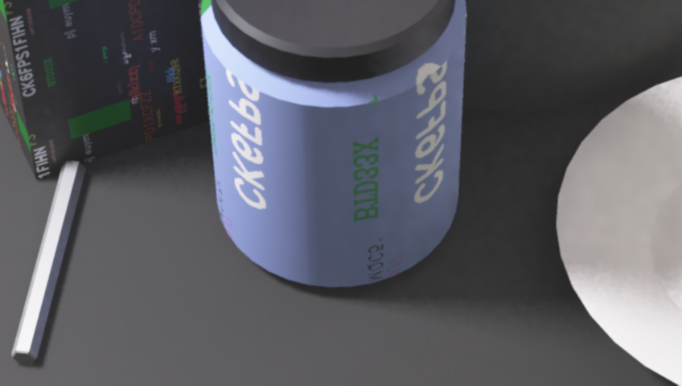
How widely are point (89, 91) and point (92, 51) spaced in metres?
0.019

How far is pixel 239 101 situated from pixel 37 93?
3.60 inches

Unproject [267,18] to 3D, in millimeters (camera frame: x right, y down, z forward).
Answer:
(-22, -52, 653)

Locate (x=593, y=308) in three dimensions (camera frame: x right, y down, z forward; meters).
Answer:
(0.081, 0.037, 0.706)

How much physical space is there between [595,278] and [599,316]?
17mm

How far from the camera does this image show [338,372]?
27.99 inches

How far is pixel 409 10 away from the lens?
0.654 m

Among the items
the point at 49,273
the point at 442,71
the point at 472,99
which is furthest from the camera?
the point at 472,99

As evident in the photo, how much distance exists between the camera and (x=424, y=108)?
0.674 meters

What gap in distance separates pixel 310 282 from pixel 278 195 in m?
0.042

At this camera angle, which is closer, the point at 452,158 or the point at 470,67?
the point at 452,158

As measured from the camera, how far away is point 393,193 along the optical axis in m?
0.695

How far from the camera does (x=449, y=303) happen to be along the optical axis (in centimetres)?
72.8

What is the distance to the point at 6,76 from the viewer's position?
74.8cm

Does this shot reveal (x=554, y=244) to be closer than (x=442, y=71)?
No

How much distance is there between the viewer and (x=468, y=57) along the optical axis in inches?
29.99

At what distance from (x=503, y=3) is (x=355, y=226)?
3.79 inches

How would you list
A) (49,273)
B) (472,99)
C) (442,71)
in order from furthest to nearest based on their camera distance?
(472,99) → (49,273) → (442,71)

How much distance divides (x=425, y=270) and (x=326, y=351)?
0.046 meters

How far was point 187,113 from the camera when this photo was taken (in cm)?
77.2

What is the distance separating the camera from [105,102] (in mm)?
750

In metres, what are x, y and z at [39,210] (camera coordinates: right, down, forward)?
(-0.103, 0.006, 0.756)
